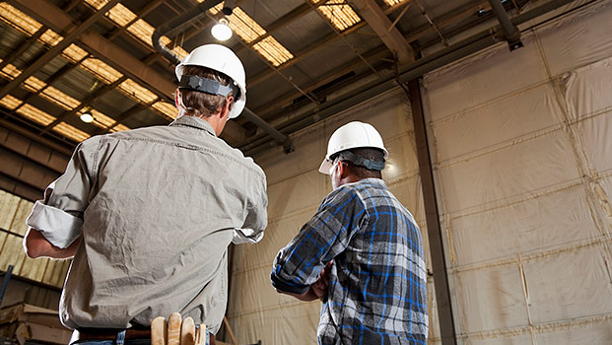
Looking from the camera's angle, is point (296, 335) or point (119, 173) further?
point (296, 335)

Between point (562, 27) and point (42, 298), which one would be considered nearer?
point (562, 27)

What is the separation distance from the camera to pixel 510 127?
9.78 meters

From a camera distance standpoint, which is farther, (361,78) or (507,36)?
(361,78)

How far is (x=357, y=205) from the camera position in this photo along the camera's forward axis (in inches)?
102

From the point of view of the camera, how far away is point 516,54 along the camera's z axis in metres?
10.4

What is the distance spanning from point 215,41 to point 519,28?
754 cm

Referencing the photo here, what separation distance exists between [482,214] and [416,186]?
5.33 ft

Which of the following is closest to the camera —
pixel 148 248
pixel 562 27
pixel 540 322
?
pixel 148 248

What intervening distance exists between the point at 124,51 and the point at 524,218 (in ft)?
34.2

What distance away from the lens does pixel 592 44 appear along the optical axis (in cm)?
944

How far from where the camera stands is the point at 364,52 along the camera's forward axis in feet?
42.0

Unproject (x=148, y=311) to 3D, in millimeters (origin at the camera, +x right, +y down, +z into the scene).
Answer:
(-475, 420, 1426)

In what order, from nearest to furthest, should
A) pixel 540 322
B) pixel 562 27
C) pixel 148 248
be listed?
1. pixel 148 248
2. pixel 540 322
3. pixel 562 27

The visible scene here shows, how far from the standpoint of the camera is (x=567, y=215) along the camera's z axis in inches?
335

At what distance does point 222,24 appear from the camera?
31.2 feet

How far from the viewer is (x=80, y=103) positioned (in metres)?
14.5

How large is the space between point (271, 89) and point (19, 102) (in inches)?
306

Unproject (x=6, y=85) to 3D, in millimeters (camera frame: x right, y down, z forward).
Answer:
(-8597, -2504, 13610)

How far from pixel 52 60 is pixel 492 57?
11.6 meters

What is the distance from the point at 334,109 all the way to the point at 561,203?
6.04 metres

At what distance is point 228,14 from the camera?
32.1 feet

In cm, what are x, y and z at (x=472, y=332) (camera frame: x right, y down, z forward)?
(310, 298, 877)
